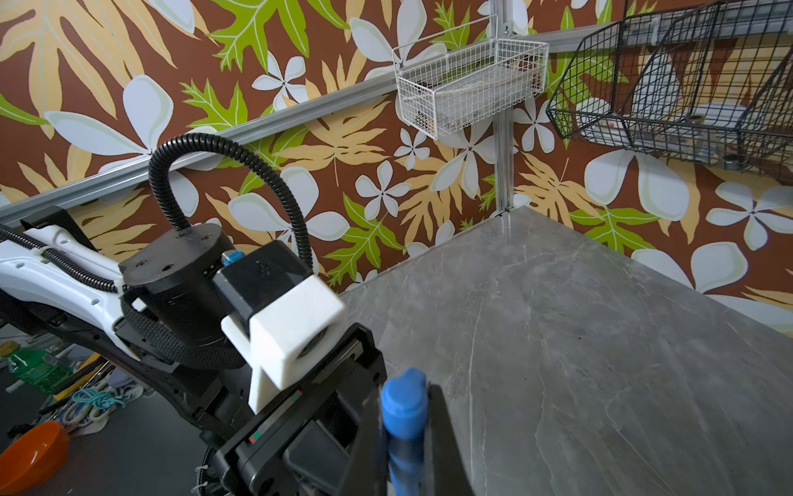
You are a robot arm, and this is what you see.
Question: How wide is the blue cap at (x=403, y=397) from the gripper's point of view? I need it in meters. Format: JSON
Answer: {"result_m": 0.013}

